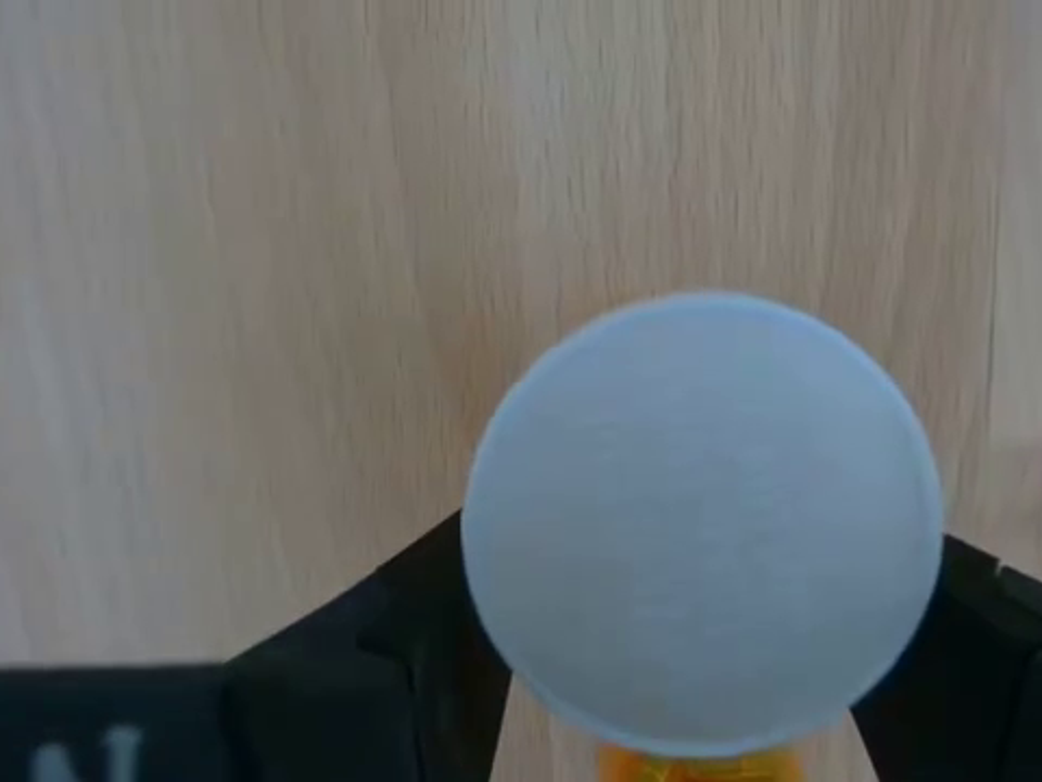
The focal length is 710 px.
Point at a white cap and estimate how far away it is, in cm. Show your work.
Location: (702, 502)
Edge pixels: (535, 692), (870, 357)
Apparent span = √((870 - 535)² + (692 - 357)²) = 474 px
Real span ≈ 4.6 cm
Depth = focal length · real span / apparent span = 710 · 4.6 / 474 = 6.9 cm
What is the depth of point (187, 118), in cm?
12.4
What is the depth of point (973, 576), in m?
0.072
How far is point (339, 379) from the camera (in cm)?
13.2
